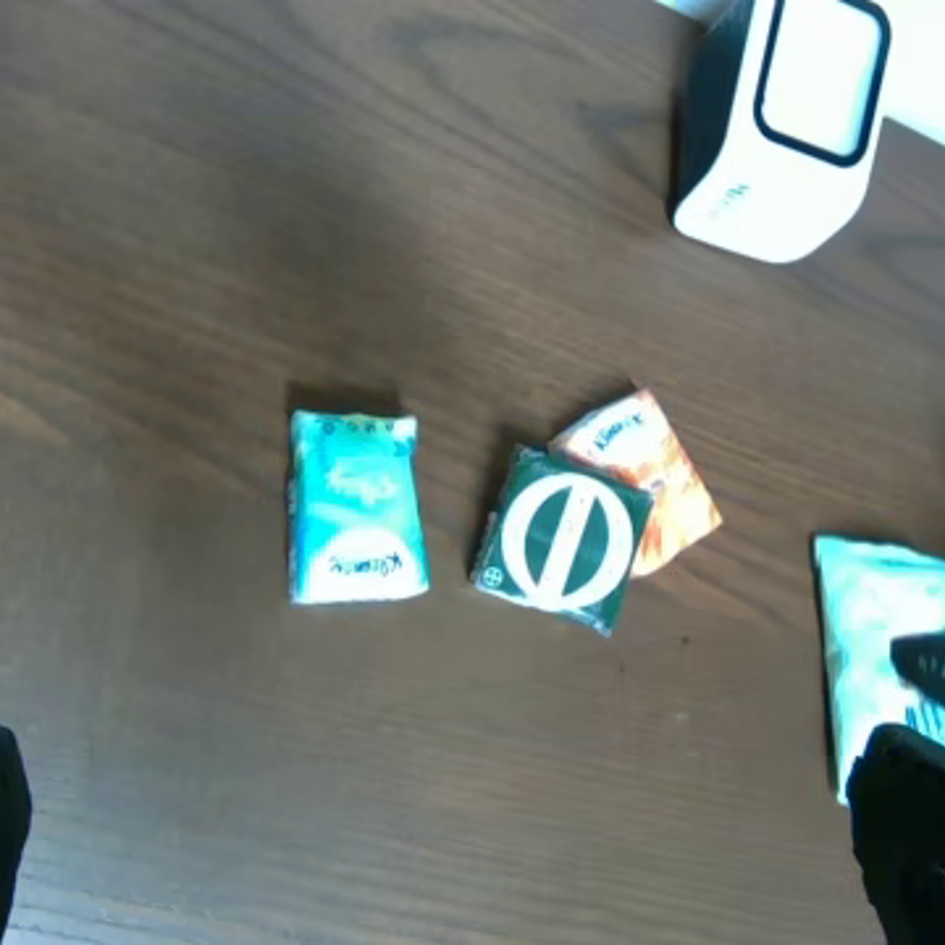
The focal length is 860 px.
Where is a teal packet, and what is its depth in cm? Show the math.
Location: (358, 536)
Endpoints: (359, 416), (359, 599)
Size in pixels = 599 - 416 = 183 px
Physical size: about 7.2 cm
Depth = focal length * physical size / size in pixels = 860 * 7.2 / 183 = 33.8 cm
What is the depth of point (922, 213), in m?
0.541
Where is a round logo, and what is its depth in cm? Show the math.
Location: (591, 500)
Endpoints: (543, 481), (592, 603)
Size in pixels = sqrt((592 - 543)^2 + (603 - 481)^2) = 131 px
Physical size: about 5.5 cm
Depth = focal length * physical size / size in pixels = 860 * 5.5 / 131 = 36.1 cm
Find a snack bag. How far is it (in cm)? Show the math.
Location: (620, 442)
Endpoints: (596, 412), (682, 547)
Size in pixels = sqrt((682 - 596)^2 + (547 - 412)^2) = 160 px
Physical size: about 7.3 cm
Depth = focal length * physical size / size in pixels = 860 * 7.3 / 160 = 39.2 cm
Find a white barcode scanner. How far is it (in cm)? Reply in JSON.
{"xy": [778, 143], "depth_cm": 41.4}
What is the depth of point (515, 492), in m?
0.357
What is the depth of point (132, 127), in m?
0.370
